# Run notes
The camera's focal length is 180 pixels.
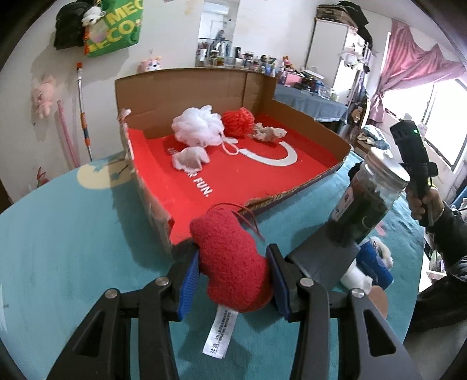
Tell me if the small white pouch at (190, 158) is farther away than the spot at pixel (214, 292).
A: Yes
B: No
A
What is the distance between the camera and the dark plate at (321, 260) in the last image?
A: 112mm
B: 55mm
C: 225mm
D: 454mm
A
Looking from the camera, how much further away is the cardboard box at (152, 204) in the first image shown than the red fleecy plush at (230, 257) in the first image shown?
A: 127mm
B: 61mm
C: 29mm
C
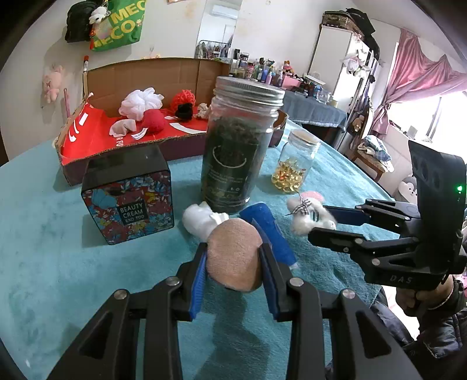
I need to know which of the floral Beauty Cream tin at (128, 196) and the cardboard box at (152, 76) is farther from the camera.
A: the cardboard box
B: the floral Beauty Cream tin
A
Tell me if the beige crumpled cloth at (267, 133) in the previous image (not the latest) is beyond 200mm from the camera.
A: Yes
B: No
A
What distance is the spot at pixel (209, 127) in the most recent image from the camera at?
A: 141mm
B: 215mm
A
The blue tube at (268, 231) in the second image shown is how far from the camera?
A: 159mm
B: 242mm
A
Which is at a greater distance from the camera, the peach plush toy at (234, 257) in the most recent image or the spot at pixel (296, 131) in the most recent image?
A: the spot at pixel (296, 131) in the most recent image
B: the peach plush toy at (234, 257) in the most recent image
A
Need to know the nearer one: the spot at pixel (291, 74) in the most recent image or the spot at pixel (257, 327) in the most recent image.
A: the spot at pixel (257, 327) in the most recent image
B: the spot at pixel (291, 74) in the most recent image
A
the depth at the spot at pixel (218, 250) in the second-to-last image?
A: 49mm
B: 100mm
B
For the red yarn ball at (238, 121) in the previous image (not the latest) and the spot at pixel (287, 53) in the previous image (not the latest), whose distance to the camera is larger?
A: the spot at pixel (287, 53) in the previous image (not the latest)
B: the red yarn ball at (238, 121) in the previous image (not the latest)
A
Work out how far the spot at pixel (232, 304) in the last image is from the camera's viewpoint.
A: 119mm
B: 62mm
A
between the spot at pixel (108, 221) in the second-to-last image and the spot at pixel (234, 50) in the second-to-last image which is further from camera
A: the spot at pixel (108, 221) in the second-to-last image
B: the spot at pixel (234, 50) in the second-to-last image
B
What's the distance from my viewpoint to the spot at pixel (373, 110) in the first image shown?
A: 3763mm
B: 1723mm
B
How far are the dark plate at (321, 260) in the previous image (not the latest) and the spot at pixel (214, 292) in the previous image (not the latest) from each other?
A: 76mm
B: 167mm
A
